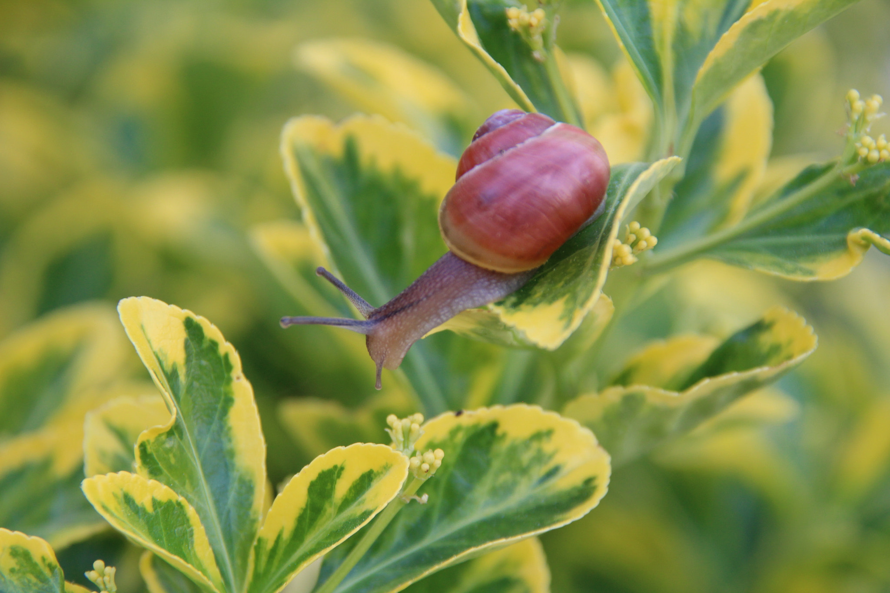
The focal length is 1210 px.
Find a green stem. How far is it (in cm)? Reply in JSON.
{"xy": [748, 222], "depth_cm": 14.5}
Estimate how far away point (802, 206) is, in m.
0.144
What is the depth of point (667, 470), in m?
0.211
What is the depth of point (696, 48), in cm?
14.3
